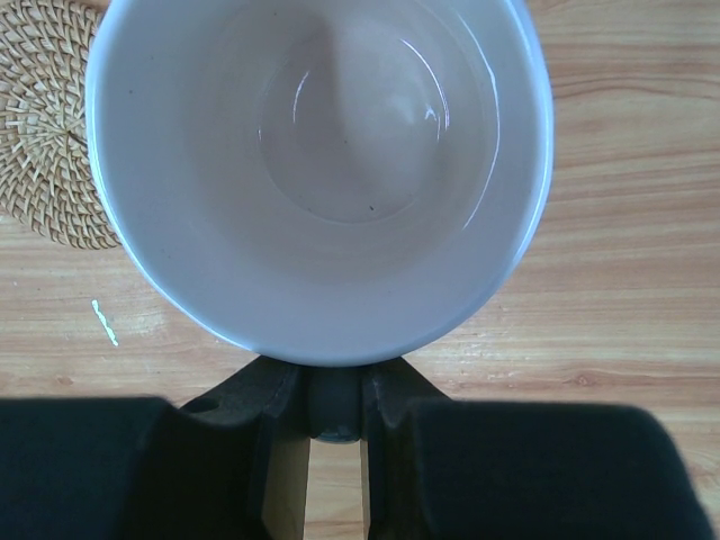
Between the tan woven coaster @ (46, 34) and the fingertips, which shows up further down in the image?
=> the fingertips
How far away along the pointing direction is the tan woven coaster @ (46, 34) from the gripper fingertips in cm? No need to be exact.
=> approx. 10 centimetres
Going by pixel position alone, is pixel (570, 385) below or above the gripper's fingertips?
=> below
